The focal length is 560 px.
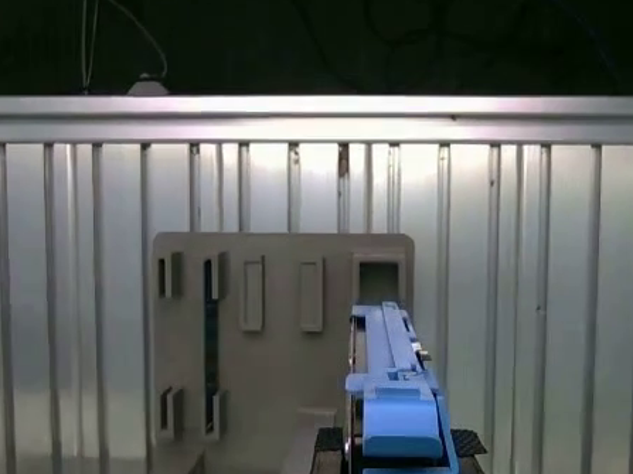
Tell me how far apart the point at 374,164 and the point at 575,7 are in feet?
3.391

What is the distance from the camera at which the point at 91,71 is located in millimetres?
1340

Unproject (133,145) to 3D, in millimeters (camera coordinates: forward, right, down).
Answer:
(461, -146, -74)

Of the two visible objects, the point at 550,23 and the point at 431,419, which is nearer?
the point at 431,419

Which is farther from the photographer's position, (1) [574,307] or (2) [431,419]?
(1) [574,307]

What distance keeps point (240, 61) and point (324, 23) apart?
0.693 ft

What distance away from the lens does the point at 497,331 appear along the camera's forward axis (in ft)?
1.444

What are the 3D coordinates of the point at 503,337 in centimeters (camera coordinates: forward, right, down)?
(44.0, 15.0, 8.1)

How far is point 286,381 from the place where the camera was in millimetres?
449

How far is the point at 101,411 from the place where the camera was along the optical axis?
0.479 meters

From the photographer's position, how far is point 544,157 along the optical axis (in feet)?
1.424

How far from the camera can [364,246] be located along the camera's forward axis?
438 millimetres

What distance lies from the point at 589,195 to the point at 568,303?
87mm

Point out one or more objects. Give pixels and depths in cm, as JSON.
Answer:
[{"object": "grey fixture plate", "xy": [282, 317], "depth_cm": 44.6}, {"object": "disk", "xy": [395, 365], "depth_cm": 16.0}]

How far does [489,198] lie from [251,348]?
0.223 meters

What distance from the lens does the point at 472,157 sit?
1.430 ft

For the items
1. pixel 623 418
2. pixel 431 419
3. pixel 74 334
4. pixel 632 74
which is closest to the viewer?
pixel 431 419

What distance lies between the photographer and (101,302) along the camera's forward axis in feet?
1.544
